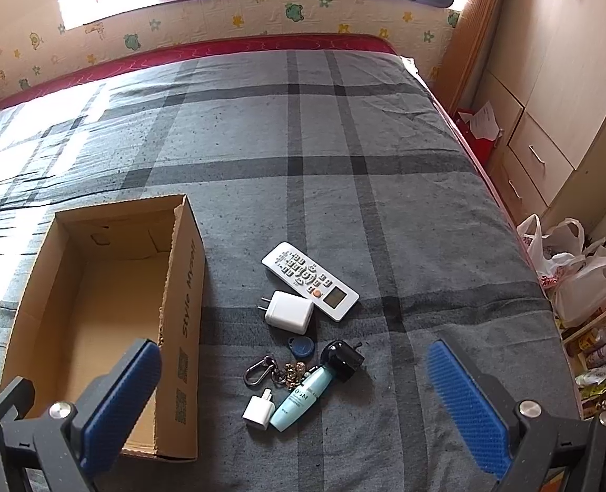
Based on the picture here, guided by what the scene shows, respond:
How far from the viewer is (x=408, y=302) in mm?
407

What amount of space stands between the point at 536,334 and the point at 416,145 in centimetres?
42.7

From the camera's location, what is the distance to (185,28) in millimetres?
1060

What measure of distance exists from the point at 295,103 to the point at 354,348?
56.8cm

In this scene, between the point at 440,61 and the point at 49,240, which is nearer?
the point at 49,240

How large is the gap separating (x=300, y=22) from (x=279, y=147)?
87.3cm

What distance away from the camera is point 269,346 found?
1.246 ft

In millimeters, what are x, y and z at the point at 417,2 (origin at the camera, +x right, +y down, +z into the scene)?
(477, -1007, 999)

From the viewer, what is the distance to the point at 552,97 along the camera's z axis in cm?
80.9

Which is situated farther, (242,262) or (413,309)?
(242,262)

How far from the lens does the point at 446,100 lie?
1.307m

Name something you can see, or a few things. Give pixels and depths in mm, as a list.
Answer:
- larger white charger (288, 311): 385 mm
- white remote control (310, 280): 419 mm
- blue fob (301, 347): 377 mm
- small white plug (259, 408): 315 mm
- plaid-covered bed (356, 176): 559 mm
- teal bottle (300, 400): 321 mm

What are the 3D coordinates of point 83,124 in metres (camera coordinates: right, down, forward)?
(-0.599, -0.333, 0.694)

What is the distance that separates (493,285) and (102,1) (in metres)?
1.849

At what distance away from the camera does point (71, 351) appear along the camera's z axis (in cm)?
35.5

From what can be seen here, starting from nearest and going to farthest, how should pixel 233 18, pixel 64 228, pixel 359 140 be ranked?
pixel 64 228 < pixel 359 140 < pixel 233 18

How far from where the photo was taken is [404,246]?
0.464 meters

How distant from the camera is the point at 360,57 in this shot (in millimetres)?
852
